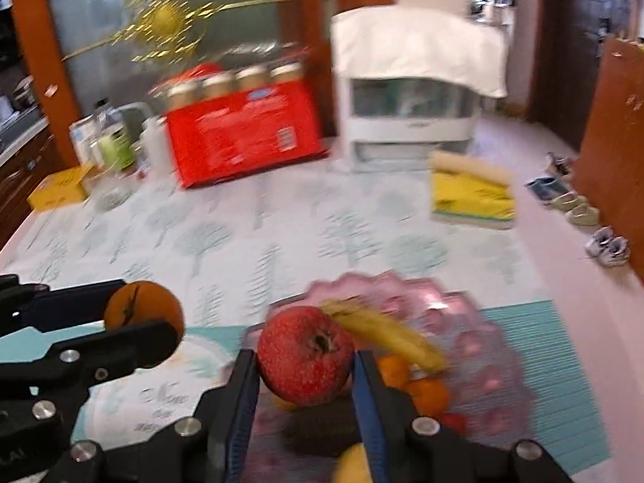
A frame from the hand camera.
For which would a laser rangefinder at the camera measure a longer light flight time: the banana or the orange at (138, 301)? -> The banana
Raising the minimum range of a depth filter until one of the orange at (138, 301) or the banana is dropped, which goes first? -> The orange
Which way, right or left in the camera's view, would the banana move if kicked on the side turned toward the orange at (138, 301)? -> Right
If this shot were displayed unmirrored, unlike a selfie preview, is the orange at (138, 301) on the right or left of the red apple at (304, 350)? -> Left
